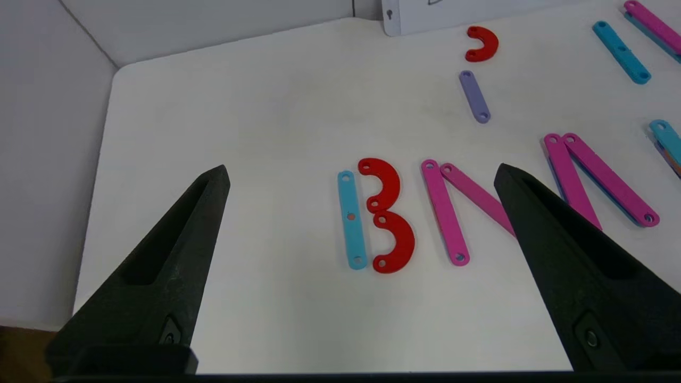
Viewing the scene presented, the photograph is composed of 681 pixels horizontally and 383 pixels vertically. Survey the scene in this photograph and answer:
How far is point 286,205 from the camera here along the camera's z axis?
1.349ft

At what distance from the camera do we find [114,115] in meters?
0.52

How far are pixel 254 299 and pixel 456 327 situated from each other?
0.21 metres

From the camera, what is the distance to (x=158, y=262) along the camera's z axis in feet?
0.27

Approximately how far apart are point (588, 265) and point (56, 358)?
0.356 feet

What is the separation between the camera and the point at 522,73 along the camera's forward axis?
18.09 inches

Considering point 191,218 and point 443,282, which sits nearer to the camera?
point 191,218

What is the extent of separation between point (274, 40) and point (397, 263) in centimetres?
40.6

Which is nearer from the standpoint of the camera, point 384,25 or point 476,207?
point 476,207

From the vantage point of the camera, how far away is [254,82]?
0.51 metres

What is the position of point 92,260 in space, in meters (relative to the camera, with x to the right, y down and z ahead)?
(-0.294, 0.087, 0.408)

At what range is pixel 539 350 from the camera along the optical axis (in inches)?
12.39

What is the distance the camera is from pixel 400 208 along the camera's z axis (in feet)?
1.29

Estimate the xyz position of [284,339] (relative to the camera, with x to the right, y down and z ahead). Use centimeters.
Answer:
(-5.3, 15.1, 34.4)

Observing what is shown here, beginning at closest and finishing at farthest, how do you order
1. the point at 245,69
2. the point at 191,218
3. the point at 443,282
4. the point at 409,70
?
the point at 191,218 → the point at 443,282 → the point at 409,70 → the point at 245,69

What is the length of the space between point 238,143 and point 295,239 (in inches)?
6.40

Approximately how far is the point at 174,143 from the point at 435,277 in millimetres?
383

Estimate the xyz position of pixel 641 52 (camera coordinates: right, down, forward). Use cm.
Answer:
(40.5, -18.2, 45.3)

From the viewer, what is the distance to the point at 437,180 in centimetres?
39.5

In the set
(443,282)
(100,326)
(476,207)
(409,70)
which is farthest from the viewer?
(409,70)

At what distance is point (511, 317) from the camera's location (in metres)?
0.33

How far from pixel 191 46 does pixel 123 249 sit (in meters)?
0.34

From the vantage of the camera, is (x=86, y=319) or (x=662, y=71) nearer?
(x=86, y=319)
